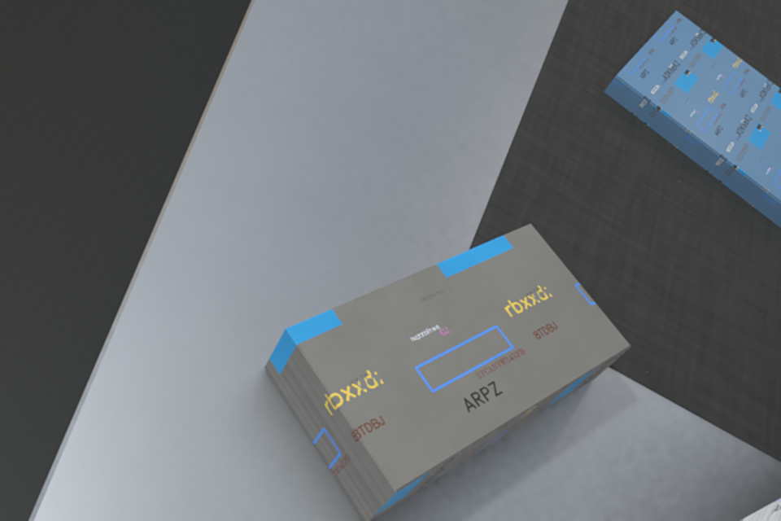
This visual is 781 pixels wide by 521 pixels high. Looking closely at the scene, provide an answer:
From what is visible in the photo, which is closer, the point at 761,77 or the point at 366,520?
the point at 366,520

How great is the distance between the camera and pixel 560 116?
2.078 ft

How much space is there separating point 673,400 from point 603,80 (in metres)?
0.273

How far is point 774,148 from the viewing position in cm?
68.3

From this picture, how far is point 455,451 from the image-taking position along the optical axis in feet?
1.289

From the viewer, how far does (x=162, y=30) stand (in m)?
1.693

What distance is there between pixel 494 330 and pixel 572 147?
220 mm

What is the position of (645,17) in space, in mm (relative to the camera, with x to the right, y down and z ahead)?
(216, -206, 762)

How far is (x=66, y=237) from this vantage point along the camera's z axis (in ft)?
4.443

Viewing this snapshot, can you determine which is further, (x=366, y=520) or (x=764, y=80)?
(x=764, y=80)

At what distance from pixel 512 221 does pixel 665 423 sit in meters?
0.148

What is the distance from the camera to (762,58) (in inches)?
31.44

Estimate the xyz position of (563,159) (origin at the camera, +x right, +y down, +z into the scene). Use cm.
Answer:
(11.7, -6.8, 60.5)

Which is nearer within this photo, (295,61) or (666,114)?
(295,61)

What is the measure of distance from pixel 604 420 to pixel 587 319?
0.059 m

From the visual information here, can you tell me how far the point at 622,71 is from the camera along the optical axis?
0.667m

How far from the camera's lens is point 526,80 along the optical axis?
64.4 cm
